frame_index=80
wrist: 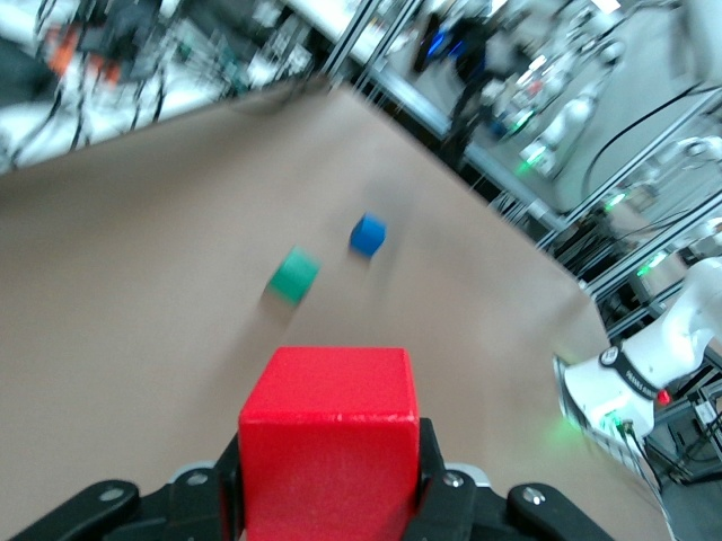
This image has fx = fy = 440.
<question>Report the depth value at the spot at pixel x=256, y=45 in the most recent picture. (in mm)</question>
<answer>1189 millimetres.</answer>
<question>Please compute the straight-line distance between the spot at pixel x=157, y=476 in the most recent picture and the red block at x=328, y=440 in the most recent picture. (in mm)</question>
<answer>359 millimetres.</answer>
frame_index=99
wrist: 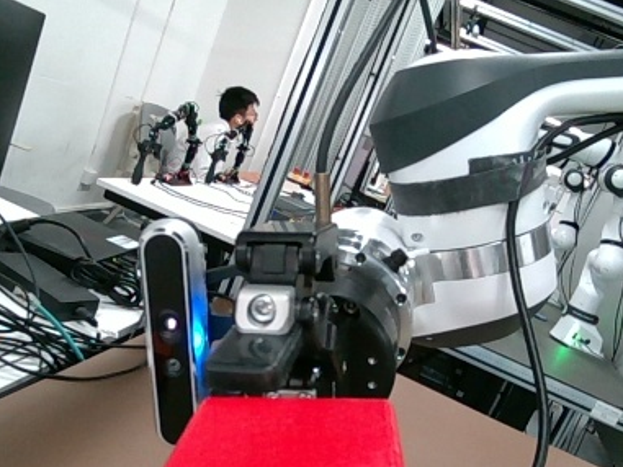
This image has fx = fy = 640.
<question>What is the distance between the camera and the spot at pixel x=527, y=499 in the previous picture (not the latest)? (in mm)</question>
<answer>105 millimetres.</answer>
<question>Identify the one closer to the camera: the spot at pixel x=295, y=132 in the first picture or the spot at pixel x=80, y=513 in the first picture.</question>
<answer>The spot at pixel x=80, y=513 in the first picture.</answer>
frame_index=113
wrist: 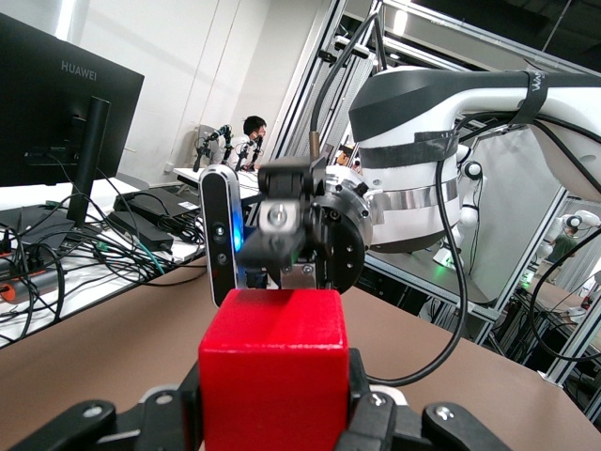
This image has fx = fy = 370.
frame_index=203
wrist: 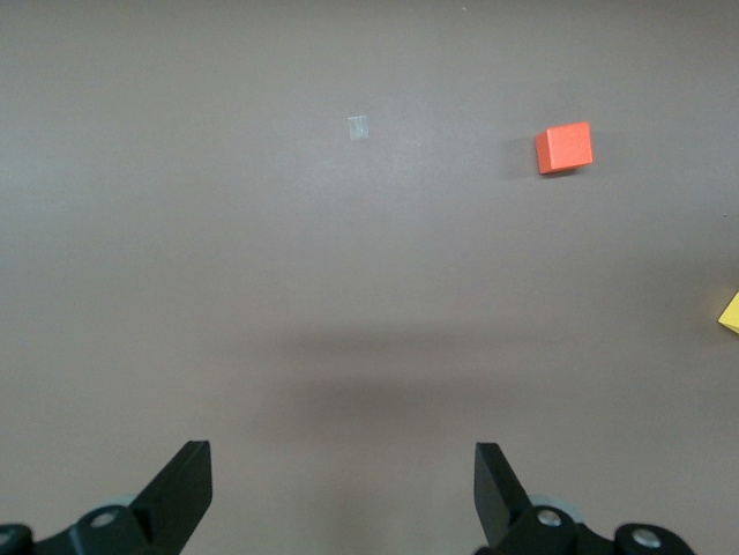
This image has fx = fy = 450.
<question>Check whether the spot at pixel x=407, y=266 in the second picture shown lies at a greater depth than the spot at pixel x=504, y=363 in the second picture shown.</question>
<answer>No.</answer>
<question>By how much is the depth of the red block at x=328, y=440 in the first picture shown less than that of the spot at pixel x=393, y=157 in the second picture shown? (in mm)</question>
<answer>267 millimetres.</answer>
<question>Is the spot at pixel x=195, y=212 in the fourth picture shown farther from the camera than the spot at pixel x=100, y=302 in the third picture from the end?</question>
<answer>No.</answer>
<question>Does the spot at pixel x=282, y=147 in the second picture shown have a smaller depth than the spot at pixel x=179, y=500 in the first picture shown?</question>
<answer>No.</answer>
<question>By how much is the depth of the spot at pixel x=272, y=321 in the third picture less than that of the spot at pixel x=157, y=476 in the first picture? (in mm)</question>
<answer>263 millimetres.</answer>
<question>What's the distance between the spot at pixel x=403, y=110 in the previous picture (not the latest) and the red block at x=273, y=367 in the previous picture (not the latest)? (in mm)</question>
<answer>288 millimetres.</answer>
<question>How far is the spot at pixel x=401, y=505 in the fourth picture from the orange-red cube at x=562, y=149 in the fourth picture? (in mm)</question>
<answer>525 millimetres.</answer>
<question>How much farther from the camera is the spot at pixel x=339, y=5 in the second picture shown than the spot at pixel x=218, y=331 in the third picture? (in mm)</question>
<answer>1191 millimetres.</answer>
